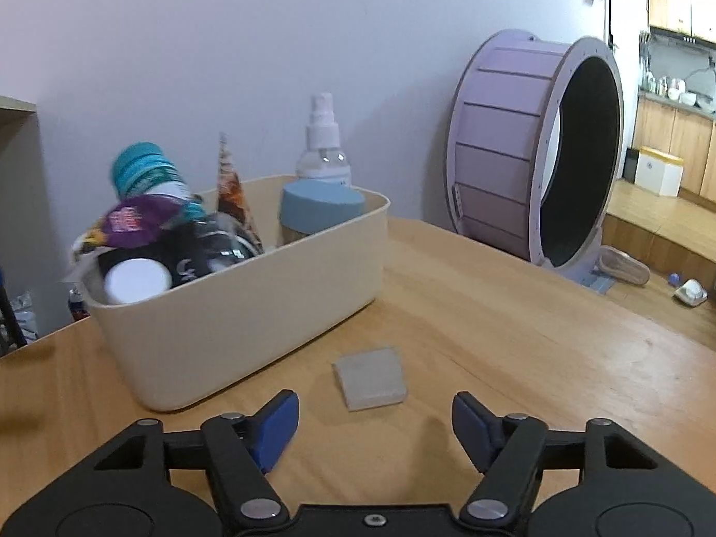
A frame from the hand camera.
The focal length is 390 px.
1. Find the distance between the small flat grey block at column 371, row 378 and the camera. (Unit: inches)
Approximately 7.9 inches
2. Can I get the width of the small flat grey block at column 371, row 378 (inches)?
Approximately 1.4 inches
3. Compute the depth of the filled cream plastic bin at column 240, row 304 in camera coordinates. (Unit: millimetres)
Approximately 175 millimetres
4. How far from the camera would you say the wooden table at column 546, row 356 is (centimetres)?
Approximately 22.5 centimetres
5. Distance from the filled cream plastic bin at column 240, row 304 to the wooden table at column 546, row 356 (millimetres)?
Approximately 181 millimetres
